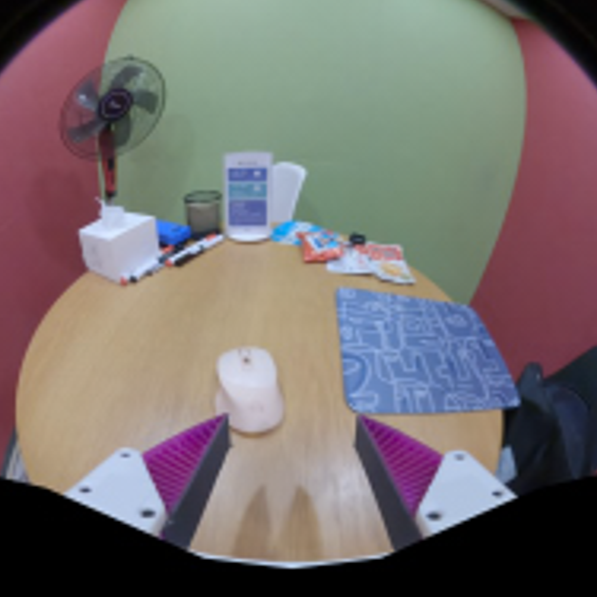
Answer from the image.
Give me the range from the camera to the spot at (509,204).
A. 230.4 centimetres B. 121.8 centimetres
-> B
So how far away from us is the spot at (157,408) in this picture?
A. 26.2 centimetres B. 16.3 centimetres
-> A
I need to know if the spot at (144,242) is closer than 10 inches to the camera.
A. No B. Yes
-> A
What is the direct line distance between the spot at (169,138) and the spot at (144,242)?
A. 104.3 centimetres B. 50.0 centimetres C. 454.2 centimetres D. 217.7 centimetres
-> A
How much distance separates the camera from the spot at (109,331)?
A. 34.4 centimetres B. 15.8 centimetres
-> A
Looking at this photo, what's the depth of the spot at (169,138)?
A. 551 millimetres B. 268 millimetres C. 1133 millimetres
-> C
